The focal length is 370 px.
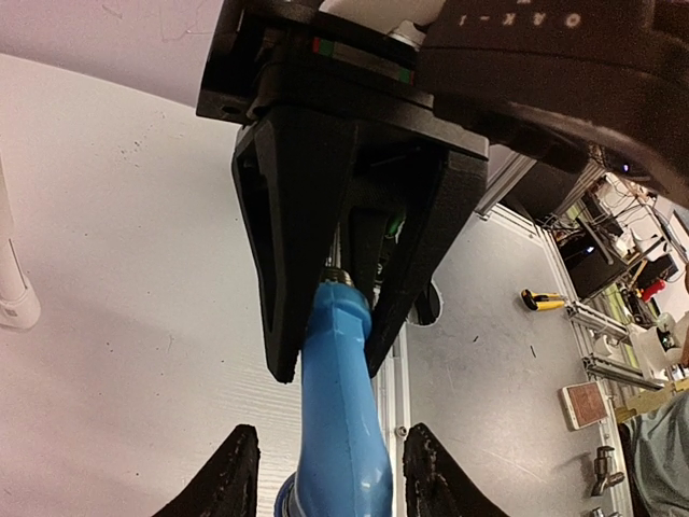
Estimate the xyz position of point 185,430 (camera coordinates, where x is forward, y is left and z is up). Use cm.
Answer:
(26.4, 12.5, -14.9)

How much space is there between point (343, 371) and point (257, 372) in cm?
26.1

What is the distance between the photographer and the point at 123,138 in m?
0.423

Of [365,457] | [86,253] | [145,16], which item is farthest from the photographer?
[145,16]

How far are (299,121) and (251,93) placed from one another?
0.024 meters

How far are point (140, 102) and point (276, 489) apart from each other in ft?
1.780

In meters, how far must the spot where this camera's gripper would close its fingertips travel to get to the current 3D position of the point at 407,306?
0.045

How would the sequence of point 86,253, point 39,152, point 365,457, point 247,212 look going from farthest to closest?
point 39,152
point 86,253
point 247,212
point 365,457

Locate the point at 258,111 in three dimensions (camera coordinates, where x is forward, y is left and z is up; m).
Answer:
(0.086, 0.019, 0.035)

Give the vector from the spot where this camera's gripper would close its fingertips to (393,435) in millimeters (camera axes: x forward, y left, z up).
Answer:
(238, -57, -131)

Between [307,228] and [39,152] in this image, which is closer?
[307,228]

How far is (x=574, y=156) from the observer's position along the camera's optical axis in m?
0.054

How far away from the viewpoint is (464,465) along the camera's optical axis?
0.343 m

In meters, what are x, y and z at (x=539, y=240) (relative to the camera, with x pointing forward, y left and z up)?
(0.773, -0.482, 0.026)

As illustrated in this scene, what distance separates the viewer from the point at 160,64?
1.614 feet

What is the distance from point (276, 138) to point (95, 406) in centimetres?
28.7

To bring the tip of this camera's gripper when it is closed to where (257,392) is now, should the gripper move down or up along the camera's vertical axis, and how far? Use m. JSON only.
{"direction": "down", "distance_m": 0.077}

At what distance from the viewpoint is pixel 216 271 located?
374 millimetres

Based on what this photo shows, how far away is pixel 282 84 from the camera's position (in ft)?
0.248

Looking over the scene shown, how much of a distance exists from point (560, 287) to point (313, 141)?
31.20 inches

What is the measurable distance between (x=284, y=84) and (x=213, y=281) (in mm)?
319

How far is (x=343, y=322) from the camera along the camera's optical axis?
10.5cm

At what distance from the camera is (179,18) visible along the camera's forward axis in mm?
443

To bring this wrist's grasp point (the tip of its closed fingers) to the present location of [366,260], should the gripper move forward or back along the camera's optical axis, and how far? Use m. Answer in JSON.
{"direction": "forward", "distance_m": 0.042}

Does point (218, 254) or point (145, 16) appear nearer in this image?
point (218, 254)

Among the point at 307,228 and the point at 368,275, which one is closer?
the point at 307,228

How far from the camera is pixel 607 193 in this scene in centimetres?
253.9
